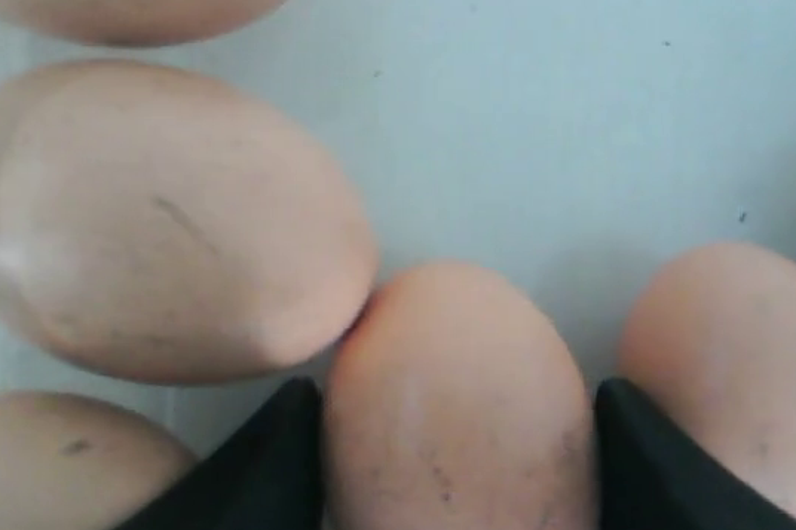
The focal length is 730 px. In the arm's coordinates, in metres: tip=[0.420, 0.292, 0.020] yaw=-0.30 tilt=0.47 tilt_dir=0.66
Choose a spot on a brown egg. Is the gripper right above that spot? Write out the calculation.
Brown egg: pixel (459, 423)
Going straight down, the gripper lands at: (456, 429)
Offset right in the picture ~ -0.007 m
Offset up in the picture ~ 0.006 m
Picture right, in the arm's axes = (cos(yaw), sin(yaw)) = (cos(-0.30), sin(-0.30)) = (0.955, -0.296)
Picture up, in the arm's axes = (-sin(yaw), cos(yaw)) = (0.296, 0.955)
Move = offset right * picture right + offset up * picture up = -0.007 * (0.955, -0.296) + 0.006 * (0.296, 0.955) = (-0.005, 0.008) m
New position = tip + move = (0.420, 0.292) + (-0.005, 0.008) = (0.415, 0.300) m
Length of the move = sqrt((-0.005)**2 + 0.008**2) = 0.009 m
Lined up (within 0.02 m)? 0.009 < 0.02, so yes
